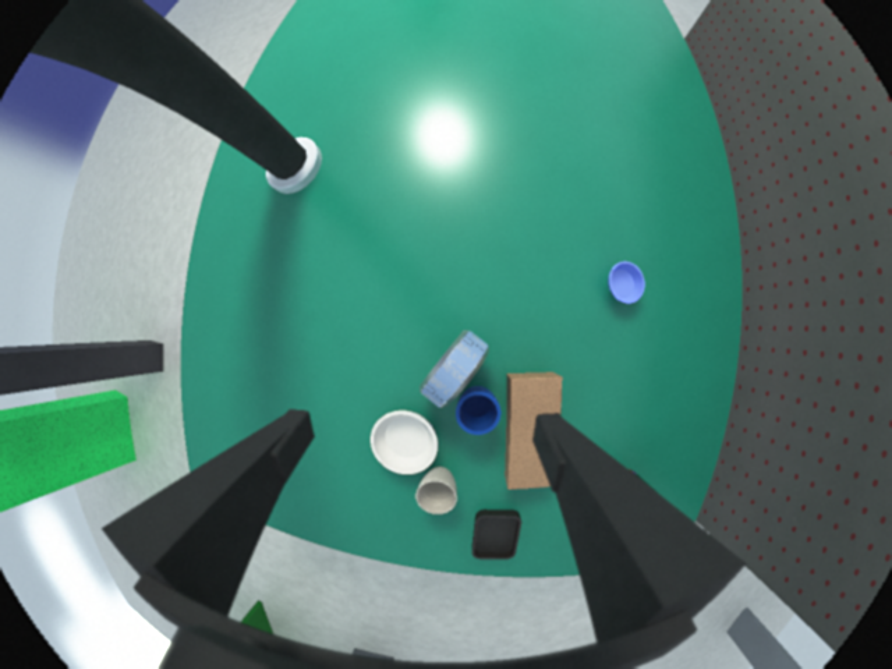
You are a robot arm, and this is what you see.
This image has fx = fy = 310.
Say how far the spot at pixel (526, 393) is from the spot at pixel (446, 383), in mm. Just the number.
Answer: 96
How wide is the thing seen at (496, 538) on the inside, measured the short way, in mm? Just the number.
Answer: 56
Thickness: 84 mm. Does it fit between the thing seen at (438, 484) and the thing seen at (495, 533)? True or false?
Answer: false
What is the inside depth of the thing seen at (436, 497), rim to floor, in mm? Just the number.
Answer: 46
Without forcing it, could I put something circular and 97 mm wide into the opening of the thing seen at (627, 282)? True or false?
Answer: false
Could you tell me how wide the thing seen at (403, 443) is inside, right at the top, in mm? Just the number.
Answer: 76
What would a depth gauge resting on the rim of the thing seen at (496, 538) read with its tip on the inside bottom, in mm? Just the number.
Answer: 13
